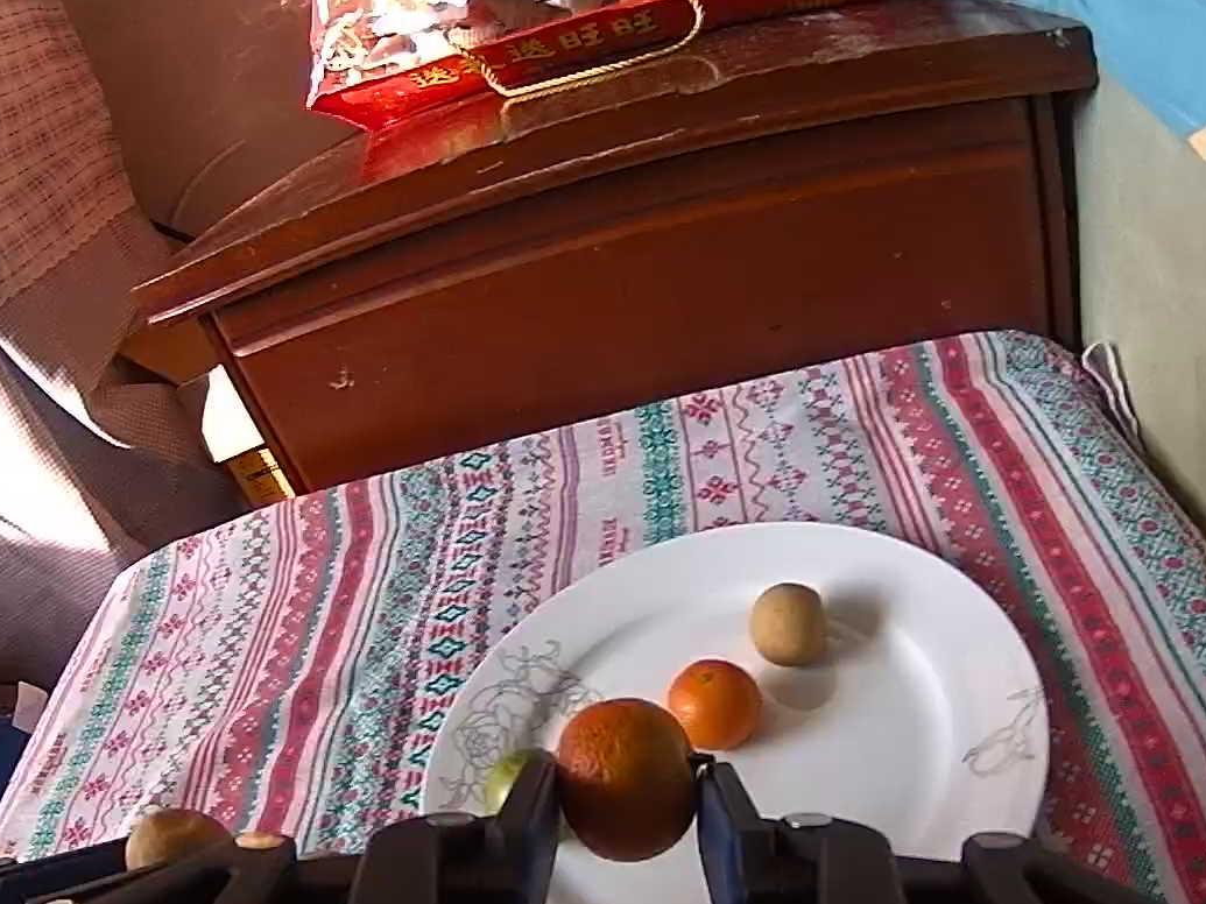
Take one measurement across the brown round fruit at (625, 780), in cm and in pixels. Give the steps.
Actual size: about 2.7 cm
Edges: (613, 701), (637, 859)
Size in pixels = sqrt((637 - 613)^2 + (859 - 701)^2) = 160 px
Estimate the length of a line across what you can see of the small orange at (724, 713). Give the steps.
Actual size: about 2.9 cm
Edges: (691, 664), (743, 741)
Size in pixels = sqrt((743 - 691)^2 + (741 - 664)^2) = 93 px
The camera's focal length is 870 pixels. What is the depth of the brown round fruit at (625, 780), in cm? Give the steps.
Distance from the camera = focal length * actual size / size in pixels = 870 * 2.7 / 160 = 14.7 cm
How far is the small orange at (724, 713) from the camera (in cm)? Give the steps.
Distance from the camera = focal length * actual size / size in pixels = 870 * 2.9 / 93 = 27.1 cm
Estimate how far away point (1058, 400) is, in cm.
35.5
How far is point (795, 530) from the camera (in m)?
0.333
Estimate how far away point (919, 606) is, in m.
0.290
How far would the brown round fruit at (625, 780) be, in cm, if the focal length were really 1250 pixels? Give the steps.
Distance from the camera = focal length * actual size / size in pixels = 1250 * 2.7 / 160 = 21.1 cm
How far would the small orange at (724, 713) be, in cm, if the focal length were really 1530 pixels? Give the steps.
Distance from the camera = focal length * actual size / size in pixels = 1530 * 2.9 / 93 = 47.7 cm
